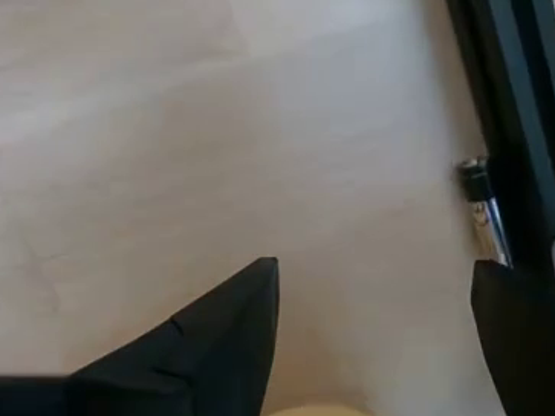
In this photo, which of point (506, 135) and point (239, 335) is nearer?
point (239, 335)

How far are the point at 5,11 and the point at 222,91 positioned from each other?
56 mm

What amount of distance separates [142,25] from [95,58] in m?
0.01

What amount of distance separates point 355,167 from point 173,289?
0.210ft

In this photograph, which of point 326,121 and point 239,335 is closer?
point 239,335

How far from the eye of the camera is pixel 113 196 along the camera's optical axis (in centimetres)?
13.9

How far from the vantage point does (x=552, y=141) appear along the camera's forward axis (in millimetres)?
140

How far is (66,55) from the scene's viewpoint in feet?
0.43

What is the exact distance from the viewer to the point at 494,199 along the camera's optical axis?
0.15 m

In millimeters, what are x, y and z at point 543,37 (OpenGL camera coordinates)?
(76, 49, -132)

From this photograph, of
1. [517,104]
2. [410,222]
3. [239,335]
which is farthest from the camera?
[410,222]

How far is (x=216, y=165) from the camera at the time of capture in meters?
0.14

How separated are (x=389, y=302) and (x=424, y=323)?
0.01 m

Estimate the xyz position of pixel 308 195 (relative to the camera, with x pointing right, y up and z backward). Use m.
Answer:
(0.009, 0.004, -0.148)

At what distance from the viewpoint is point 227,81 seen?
13.9cm

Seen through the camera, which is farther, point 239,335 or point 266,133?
point 266,133

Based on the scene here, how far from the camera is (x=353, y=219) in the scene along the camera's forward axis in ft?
0.50

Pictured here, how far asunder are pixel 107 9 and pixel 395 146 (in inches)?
3.49

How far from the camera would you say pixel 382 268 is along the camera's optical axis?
15.5 cm

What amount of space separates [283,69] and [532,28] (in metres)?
0.07

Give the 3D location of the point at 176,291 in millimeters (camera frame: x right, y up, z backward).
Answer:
(-28, -24, -146)

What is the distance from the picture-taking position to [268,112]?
0.467 feet

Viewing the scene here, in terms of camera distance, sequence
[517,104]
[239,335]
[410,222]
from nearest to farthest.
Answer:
[239,335] → [517,104] → [410,222]
